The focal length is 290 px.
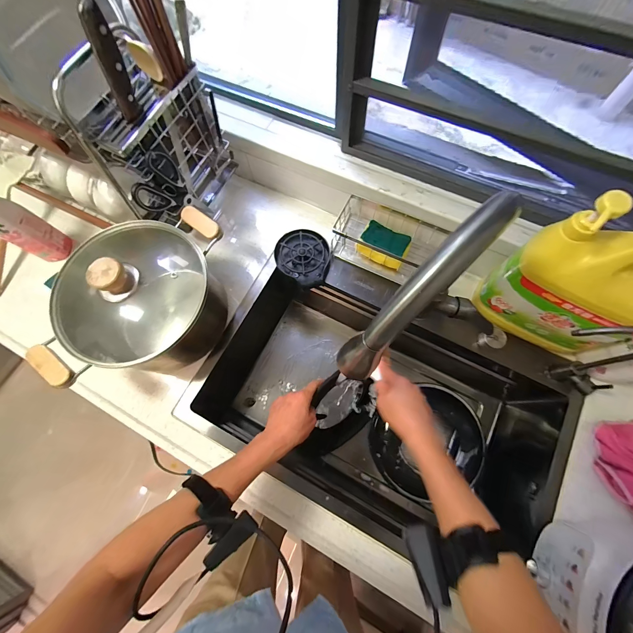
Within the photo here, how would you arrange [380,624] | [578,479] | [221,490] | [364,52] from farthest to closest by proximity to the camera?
[380,624] > [578,479] > [364,52] > [221,490]

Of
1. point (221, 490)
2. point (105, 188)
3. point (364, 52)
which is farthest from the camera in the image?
point (105, 188)

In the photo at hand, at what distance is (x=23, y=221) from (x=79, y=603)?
2.191 feet

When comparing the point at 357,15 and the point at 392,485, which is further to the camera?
the point at 392,485

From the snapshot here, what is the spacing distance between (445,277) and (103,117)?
0.555 m

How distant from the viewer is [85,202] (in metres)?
0.633

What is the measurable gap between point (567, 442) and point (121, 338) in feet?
2.853

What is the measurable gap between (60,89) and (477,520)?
728 mm

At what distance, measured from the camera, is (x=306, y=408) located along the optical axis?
48.9 cm

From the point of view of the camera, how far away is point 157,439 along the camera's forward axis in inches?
22.11

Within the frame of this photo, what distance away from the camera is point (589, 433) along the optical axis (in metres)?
0.522

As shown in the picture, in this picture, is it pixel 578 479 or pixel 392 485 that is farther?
pixel 392 485

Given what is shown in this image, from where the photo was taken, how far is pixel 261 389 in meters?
0.773

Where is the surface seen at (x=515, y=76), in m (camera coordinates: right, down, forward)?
(1.380, -1.665, 2.020)

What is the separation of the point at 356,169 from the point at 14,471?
190.3 cm

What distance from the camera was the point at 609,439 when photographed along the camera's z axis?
50.3cm

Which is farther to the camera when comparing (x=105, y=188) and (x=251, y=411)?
(x=251, y=411)

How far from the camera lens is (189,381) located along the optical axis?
588 millimetres

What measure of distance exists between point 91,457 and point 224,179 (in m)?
1.385

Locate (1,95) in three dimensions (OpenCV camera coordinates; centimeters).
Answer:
(-44.8, -31.5, 41.5)

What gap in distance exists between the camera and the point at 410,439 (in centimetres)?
39.3

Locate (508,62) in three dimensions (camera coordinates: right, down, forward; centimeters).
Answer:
(132.7, -176.0, 201.7)

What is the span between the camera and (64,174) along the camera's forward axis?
60.8 cm
